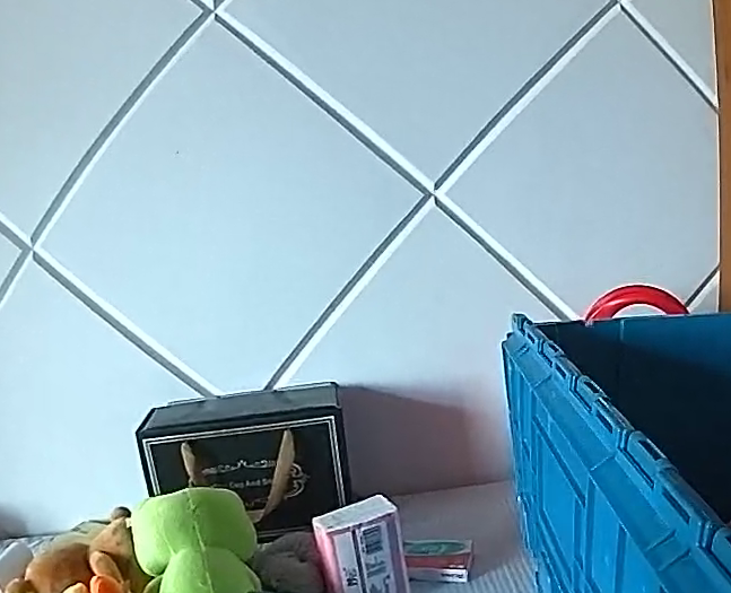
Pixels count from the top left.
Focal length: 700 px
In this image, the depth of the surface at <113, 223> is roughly 96.6 cm.
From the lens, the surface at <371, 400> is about 102.4 cm away.
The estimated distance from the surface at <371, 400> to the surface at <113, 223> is 46.6 cm.
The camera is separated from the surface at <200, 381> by 100.6 cm.
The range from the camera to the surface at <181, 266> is 98.3 cm.
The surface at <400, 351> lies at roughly 101.8 cm from the camera.
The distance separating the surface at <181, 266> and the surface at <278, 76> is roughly 29.8 cm.
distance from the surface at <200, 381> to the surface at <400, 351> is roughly 30.0 cm
